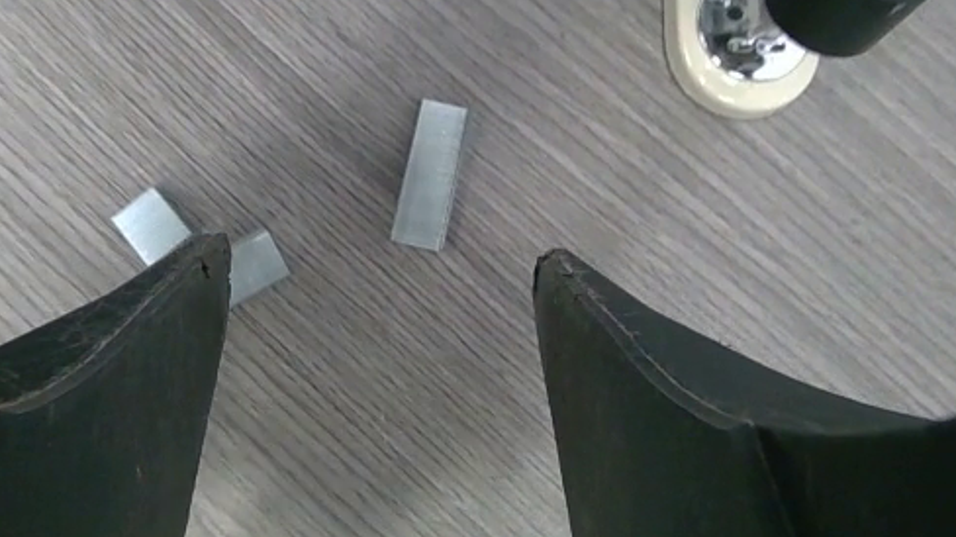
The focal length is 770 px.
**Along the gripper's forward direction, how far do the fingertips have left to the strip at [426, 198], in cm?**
3.0 cm along the approach axis.

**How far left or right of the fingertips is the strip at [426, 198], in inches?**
About 0.4 in to the right.

